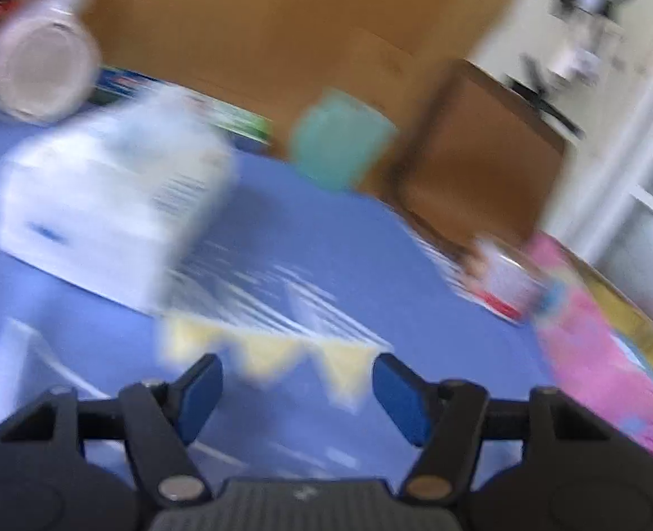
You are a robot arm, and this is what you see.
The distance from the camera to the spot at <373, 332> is 258 mm.
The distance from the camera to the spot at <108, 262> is 158 mm.
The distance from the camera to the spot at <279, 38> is 440 mm.
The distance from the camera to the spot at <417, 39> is 483 mm.
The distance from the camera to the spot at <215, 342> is 184 mm.
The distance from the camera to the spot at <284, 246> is 293 mm.
